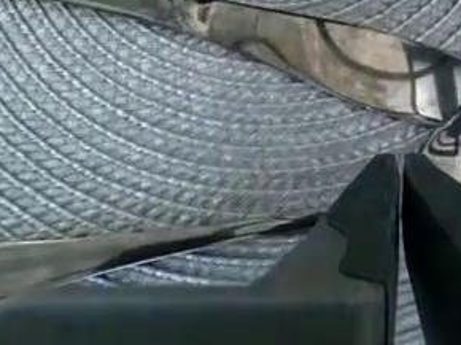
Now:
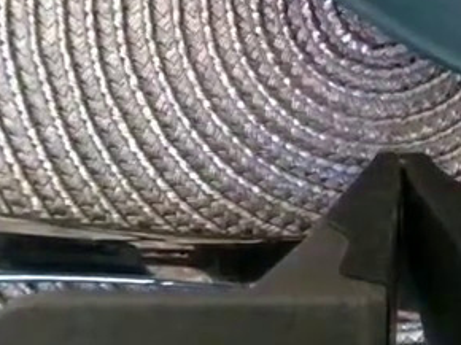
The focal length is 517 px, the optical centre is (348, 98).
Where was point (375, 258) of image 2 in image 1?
on the gripper
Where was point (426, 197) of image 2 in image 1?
on the gripper
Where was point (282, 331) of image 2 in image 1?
on the gripper
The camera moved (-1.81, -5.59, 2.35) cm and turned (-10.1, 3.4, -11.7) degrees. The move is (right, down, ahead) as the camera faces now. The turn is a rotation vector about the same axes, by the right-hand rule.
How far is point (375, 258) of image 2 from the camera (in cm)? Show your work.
In image 1: it moves with the camera, so can't triangulate
Depth: about 6.4 cm
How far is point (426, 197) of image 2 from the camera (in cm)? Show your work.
In image 1: it moves with the camera, so can't triangulate
Depth: about 8.3 cm
